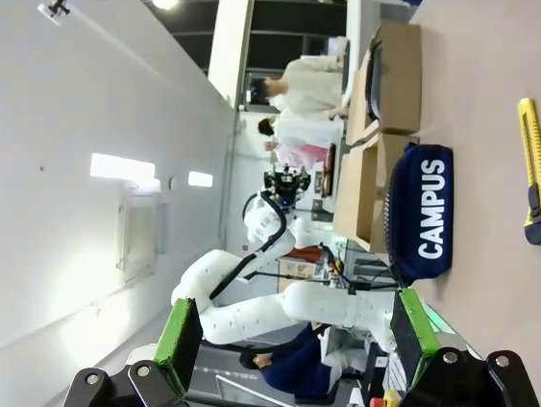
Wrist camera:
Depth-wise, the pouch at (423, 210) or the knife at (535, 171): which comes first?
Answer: the knife
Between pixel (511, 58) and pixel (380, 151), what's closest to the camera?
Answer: pixel (511, 58)
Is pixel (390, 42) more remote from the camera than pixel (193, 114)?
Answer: no
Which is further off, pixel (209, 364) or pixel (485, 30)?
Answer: pixel (209, 364)
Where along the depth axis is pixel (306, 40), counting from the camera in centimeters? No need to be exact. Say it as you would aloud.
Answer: five hundred forty-seven centimetres
